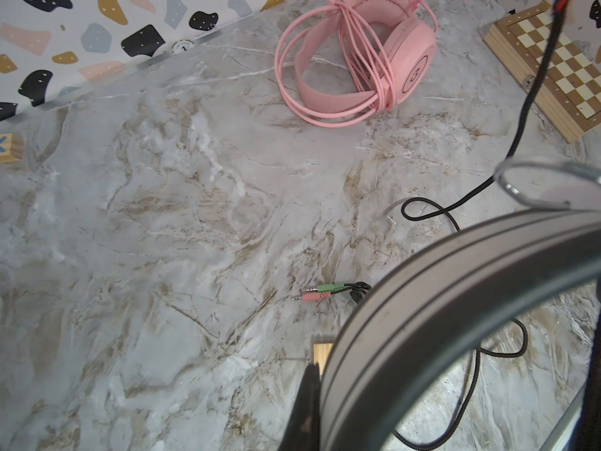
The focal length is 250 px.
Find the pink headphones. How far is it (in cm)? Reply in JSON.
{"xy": [388, 72], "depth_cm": 33.8}
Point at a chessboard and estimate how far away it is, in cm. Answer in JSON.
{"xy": [579, 99], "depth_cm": 42.8}
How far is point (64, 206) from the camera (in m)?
0.312
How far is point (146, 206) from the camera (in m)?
0.323
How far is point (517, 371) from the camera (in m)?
0.322
